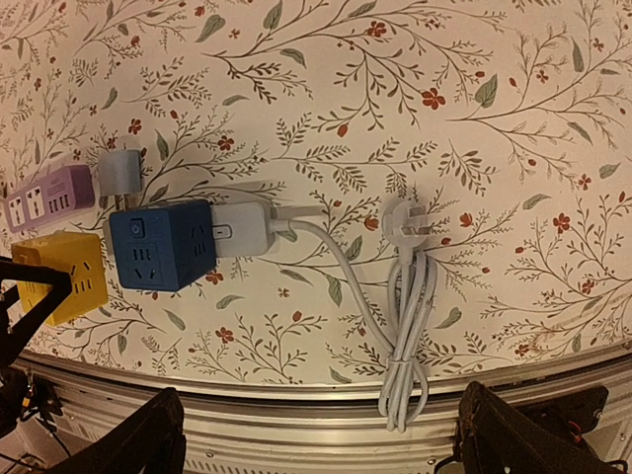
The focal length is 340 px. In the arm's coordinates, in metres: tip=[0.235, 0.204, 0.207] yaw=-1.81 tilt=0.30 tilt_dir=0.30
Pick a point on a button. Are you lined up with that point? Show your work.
Button: pixel (136, 227)
Going straight down, the gripper lands at: (355, 256)
Error right in the image ≈ -0.144 m
Error up in the image ≈ 0.039 m
Image right, in the arm's axes = (cos(yaw), sin(yaw)) = (cos(-1.81), sin(-1.81)) = (-0.237, -0.972)
Image up, in the arm's axes = (-sin(yaw), cos(yaw)) = (0.972, -0.237)
Move = error right * image right + error up * image up = -0.144 * (-0.237, -0.972) + 0.039 * (0.972, -0.237) = (0.072, 0.131) m
Goal = tip + move = (0.235, 0.204) + (0.072, 0.131) = (0.307, 0.335) m
Length of the move = sqrt(0.072^2 + 0.131^2) = 0.149 m
Lined up (within 0.02 m)? 0.149 >= 0.02, so no
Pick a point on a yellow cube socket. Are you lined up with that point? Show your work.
Yellow cube socket: pixel (71, 252)
Going straight down, the gripper lands at: (355, 256)
Error right in the image ≈ -0.198 m
Error up in the image ≈ 0.025 m
Image right, in the arm's axes = (cos(yaw), sin(yaw)) = (cos(-1.81), sin(-1.81)) = (-0.237, -0.972)
Image up, in the arm's axes = (-sin(yaw), cos(yaw)) = (0.972, -0.237)
Move = error right * image right + error up * image up = -0.198 * (-0.237, -0.972) + 0.025 * (0.972, -0.237) = (0.071, 0.187) m
Goal = tip + move = (0.235, 0.204) + (0.071, 0.187) = (0.306, 0.391) m
Length of the move = sqrt(0.071^2 + 0.187^2) = 0.200 m
Lined up (within 0.02 m)? 0.200 >= 0.02, so no
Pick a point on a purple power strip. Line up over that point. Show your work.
Purple power strip: pixel (64, 192)
Going straight down, the gripper lands at: (355, 256)
Error right in the image ≈ -0.294 m
Error up in the image ≈ 0.069 m
Image right, in the arm's axes = (cos(yaw), sin(yaw)) = (cos(-1.81), sin(-1.81)) = (-0.237, -0.972)
Image up, in the arm's axes = (-sin(yaw), cos(yaw)) = (0.972, -0.237)
Move = error right * image right + error up * image up = -0.294 * (-0.237, -0.972) + 0.069 * (0.972, -0.237) = (0.137, 0.269) m
Goal = tip + move = (0.235, 0.204) + (0.137, 0.269) = (0.372, 0.473) m
Length of the move = sqrt(0.137^2 + 0.269^2) = 0.302 m
Already lined up (within 0.02 m)? 0.302 >= 0.02, so no
